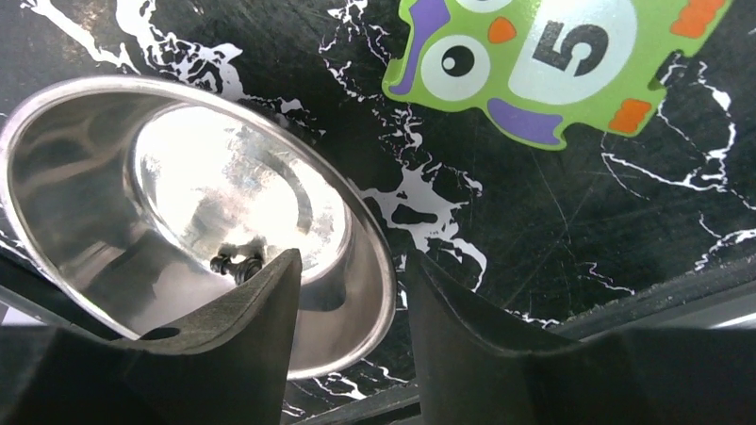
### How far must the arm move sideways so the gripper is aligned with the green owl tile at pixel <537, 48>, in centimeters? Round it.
Maybe 5 centimeters to the right.

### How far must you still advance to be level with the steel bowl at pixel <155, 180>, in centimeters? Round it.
Approximately 4 centimeters.

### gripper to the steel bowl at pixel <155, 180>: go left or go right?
Looks like left.

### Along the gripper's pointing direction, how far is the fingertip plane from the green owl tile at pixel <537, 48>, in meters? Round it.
0.01 meters in the pointing direction.

